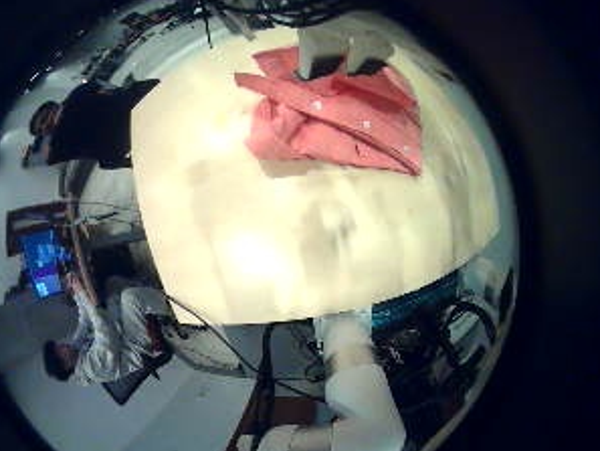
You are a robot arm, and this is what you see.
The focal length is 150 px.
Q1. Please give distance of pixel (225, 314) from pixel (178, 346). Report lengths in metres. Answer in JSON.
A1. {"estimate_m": 2.022}

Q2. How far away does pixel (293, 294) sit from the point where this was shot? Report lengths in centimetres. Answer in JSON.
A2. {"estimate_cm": 27.4}

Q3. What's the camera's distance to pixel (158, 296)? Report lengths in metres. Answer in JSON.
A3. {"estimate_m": 0.669}

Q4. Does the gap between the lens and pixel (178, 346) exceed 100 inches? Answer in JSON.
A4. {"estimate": false}

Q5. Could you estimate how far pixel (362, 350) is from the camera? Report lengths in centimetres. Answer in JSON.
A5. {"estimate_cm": 18.9}

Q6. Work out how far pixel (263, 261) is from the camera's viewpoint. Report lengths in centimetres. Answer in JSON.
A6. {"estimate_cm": 27.0}

